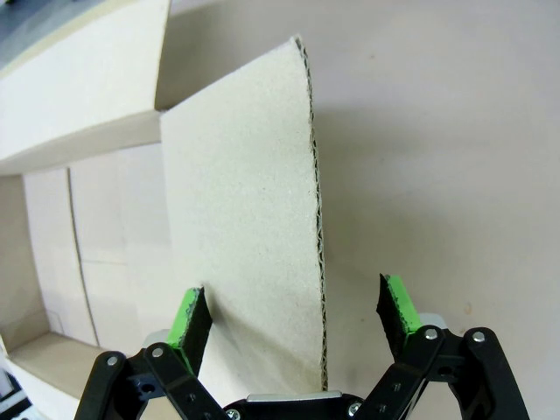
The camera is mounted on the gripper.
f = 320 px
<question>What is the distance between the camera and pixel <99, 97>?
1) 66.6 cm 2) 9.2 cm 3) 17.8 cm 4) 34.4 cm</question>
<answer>3) 17.8 cm</answer>
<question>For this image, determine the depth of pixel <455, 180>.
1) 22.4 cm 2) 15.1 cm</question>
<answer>1) 22.4 cm</answer>
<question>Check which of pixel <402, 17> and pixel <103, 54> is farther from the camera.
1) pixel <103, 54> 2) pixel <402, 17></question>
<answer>2) pixel <402, 17></answer>
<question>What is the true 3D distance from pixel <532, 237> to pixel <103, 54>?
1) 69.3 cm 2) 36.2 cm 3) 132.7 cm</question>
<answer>2) 36.2 cm</answer>
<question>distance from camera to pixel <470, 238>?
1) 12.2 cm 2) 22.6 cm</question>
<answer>2) 22.6 cm</answer>
